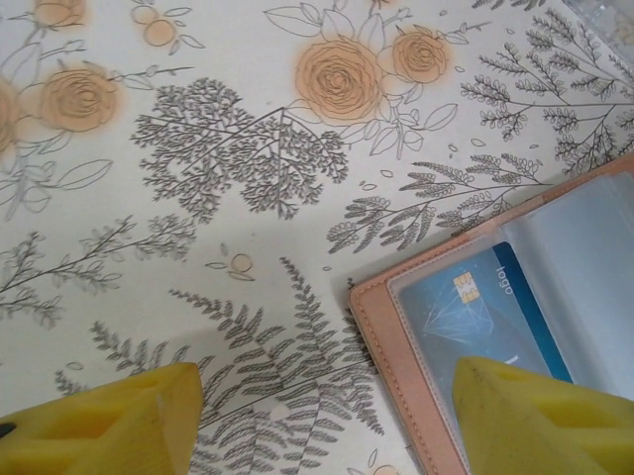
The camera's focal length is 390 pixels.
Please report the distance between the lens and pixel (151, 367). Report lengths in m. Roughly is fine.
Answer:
0.14 m.
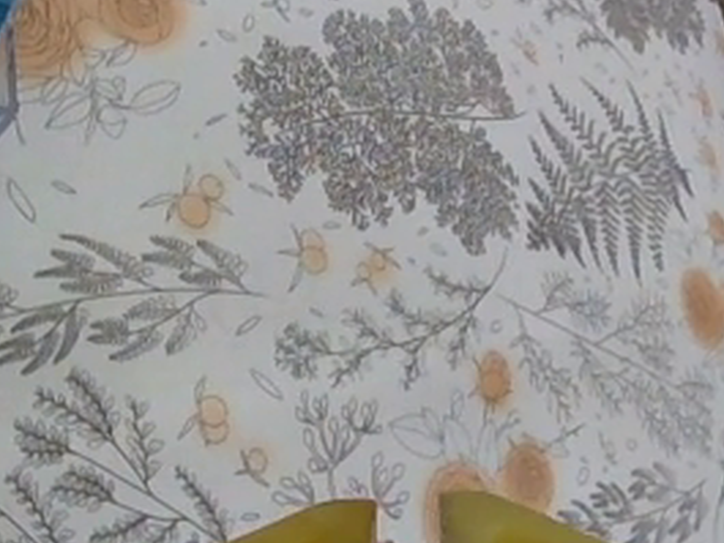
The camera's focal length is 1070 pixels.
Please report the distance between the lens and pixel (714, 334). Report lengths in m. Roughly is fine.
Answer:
0.53 m.
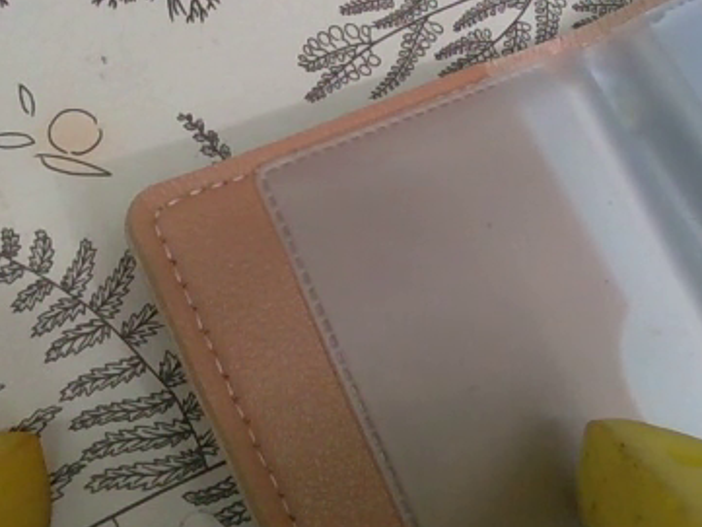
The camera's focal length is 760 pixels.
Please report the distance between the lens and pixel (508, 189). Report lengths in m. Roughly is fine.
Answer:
0.11 m.
